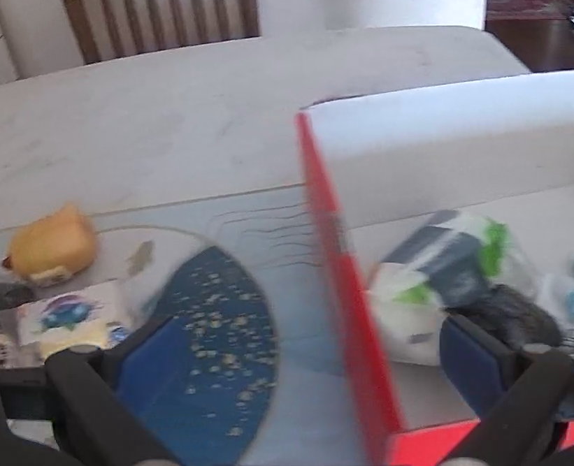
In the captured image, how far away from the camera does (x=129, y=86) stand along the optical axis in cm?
57.1

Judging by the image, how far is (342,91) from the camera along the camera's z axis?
1.684 ft

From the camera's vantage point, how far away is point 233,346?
1.057ft

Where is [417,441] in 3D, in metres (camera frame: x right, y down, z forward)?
(0.044, 0.073, 0.167)

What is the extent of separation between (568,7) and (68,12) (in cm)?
251.2

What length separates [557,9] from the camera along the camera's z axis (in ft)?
7.588

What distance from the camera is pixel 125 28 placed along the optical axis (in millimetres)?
1140

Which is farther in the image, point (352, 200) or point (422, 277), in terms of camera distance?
point (352, 200)

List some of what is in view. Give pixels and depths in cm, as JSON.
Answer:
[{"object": "yellow plush toy", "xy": [53, 246], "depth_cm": 34.7}]

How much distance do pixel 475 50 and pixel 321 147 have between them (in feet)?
1.126

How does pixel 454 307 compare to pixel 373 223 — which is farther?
pixel 373 223

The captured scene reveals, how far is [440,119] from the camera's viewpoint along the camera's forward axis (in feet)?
1.053

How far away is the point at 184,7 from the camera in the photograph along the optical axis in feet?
3.761

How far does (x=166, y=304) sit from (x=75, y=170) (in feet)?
0.664

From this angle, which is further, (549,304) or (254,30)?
(254,30)

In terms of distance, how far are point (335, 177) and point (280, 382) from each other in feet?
0.445

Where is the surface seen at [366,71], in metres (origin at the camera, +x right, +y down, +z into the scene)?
(0.085, -0.174, 0.538)

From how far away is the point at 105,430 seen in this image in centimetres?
6.9
